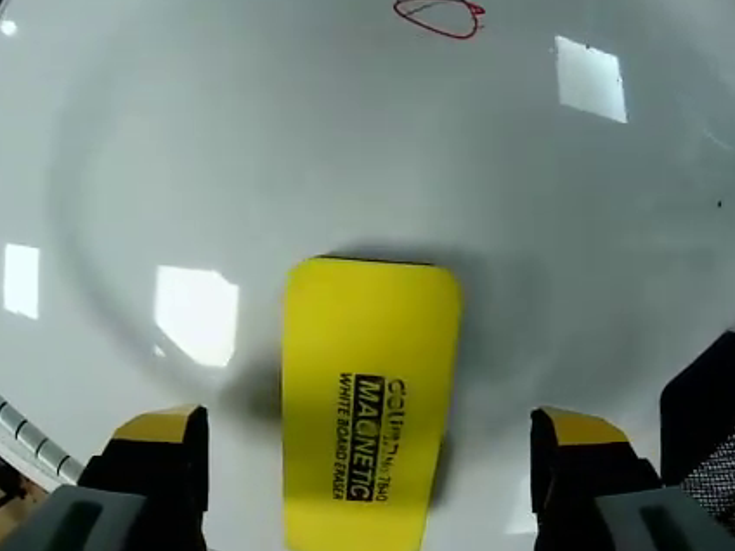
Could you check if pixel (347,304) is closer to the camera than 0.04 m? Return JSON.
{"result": false}

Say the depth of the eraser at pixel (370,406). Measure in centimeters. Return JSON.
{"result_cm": 9.9}

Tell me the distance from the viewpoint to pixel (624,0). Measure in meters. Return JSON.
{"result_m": 0.119}

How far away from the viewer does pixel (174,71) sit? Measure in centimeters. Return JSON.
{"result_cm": 12.2}

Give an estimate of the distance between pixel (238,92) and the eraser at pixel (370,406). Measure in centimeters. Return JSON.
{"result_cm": 12.1}

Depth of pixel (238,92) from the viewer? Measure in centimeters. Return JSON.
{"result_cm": 12.2}

